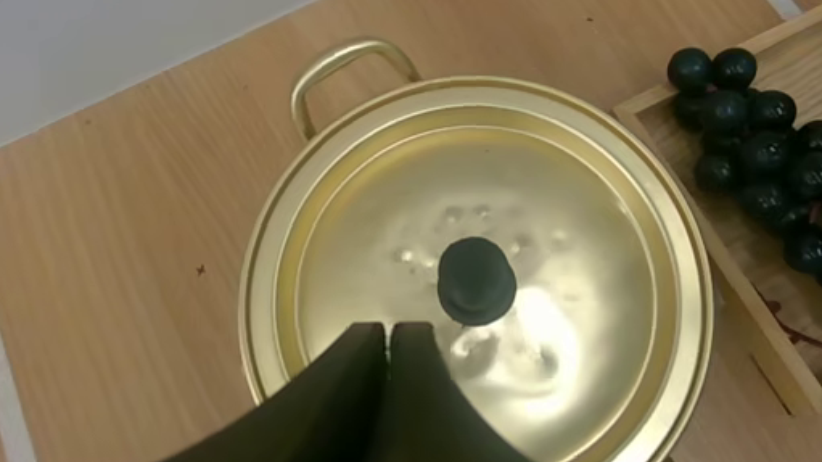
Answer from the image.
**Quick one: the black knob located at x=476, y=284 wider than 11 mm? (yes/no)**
Yes

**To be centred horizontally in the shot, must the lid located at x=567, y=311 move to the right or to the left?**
Left

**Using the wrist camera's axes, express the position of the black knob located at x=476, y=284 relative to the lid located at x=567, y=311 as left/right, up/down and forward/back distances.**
33 mm to the left, 13 mm up, 22 mm back

